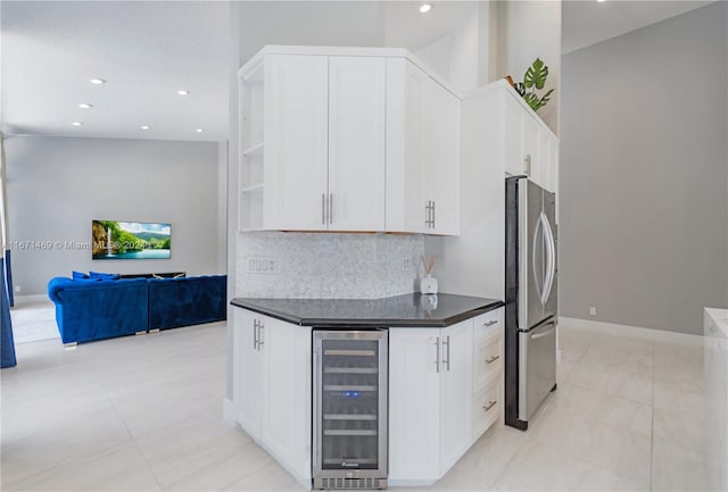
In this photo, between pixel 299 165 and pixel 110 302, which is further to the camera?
pixel 110 302

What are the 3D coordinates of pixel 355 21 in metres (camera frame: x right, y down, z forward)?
(-0.06, -1.61, 2.66)

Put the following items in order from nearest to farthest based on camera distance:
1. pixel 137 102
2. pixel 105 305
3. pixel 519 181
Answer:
pixel 519 181 < pixel 105 305 < pixel 137 102

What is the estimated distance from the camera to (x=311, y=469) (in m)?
1.87

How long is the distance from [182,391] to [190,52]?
3.65 metres

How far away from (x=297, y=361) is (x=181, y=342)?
11.3ft

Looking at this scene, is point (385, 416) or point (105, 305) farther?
point (105, 305)

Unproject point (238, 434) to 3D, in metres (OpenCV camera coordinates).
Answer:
(-0.83, 1.24, 2.45)

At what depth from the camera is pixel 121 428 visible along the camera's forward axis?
8.30ft

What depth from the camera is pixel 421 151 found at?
2.35 metres

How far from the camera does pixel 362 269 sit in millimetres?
2576

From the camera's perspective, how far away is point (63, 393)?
10.2 ft

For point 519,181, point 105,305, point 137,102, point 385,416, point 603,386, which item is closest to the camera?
point 385,416

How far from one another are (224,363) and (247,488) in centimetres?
216

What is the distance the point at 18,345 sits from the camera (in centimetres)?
452

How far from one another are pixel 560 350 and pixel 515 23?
353 cm

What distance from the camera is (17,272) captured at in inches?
303

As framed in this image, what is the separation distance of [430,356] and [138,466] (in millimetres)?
1766

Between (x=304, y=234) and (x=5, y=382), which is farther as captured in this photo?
(x=5, y=382)

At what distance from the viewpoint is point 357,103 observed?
217 cm

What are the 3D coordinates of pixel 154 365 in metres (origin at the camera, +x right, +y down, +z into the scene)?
(-2.15, 1.23, 3.83)

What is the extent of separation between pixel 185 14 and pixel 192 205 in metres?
5.54

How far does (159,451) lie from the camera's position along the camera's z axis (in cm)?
225
